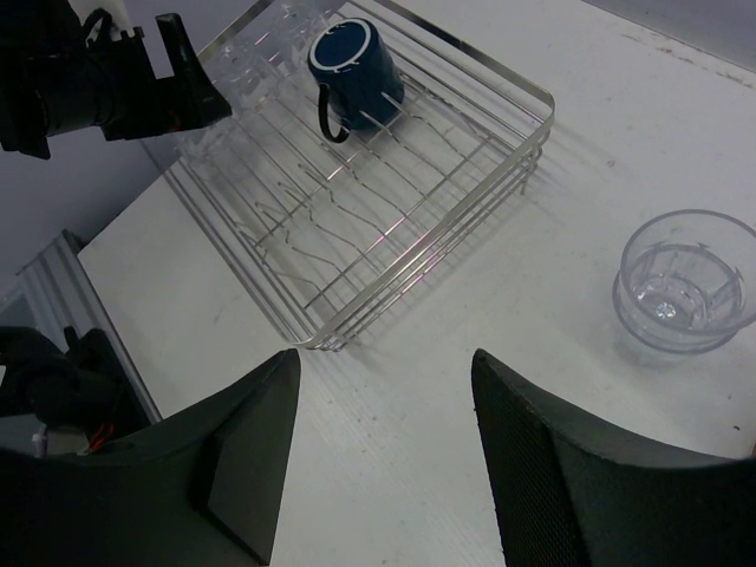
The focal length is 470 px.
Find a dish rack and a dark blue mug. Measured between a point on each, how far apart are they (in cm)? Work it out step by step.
Dish rack: pixel (326, 229), depth: about 54.3 cm
Dark blue mug: pixel (350, 64), depth: about 46.7 cm
Gap in the image plane: about 16.1 cm
Depth gap = 54.3 - 46.7 = 7.6 cm
Distance = sqrt(gap in the image plane^2 + depth gap^2) = sqrt(16.1^2 + 7.6^2) = 17.8 cm
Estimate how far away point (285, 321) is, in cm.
51.5
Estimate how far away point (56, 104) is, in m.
0.350
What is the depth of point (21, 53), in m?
0.328
